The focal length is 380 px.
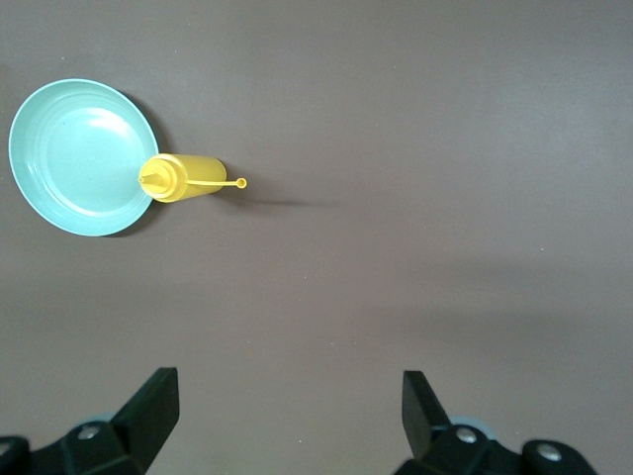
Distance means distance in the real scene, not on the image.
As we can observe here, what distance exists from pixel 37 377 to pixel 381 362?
0.53 metres

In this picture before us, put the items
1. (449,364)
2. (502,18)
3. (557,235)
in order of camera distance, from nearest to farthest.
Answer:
(502,18) < (557,235) < (449,364)

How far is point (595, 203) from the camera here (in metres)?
0.50

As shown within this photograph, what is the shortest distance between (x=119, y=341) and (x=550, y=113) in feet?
2.21

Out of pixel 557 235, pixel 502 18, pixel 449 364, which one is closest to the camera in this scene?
pixel 502 18

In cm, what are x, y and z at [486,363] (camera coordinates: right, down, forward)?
(24.0, 17.9, 54.7)

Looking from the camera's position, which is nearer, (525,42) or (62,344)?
(525,42)

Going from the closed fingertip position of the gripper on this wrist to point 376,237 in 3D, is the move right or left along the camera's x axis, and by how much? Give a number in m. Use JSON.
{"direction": "right", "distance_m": 0.088}

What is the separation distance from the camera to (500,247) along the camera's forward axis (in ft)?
1.69

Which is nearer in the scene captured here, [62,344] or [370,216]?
[370,216]

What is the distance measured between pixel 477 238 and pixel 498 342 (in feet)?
0.51

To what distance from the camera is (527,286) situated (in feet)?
1.72

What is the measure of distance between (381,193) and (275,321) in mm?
233

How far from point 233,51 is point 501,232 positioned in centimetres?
42.0

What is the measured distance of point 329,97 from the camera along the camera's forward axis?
1.595ft

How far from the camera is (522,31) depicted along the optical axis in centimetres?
46.2

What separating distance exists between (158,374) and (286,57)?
17.29 inches

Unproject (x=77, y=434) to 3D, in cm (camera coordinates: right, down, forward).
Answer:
(-6.6, 5.3, 10.3)

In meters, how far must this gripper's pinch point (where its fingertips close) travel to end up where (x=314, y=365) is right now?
0.41

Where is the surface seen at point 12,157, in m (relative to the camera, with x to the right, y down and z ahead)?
(-0.398, -0.106, 0.492)

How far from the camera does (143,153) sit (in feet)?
1.65

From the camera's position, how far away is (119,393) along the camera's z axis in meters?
0.58

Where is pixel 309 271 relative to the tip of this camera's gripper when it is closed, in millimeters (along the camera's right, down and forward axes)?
(-3, -15, 367)

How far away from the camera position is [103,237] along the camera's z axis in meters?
0.54

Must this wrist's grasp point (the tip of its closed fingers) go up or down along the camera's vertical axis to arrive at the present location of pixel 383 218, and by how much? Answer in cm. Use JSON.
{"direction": "up", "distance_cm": 8.8}

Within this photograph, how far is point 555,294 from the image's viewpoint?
0.52 meters

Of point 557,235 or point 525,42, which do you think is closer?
point 525,42
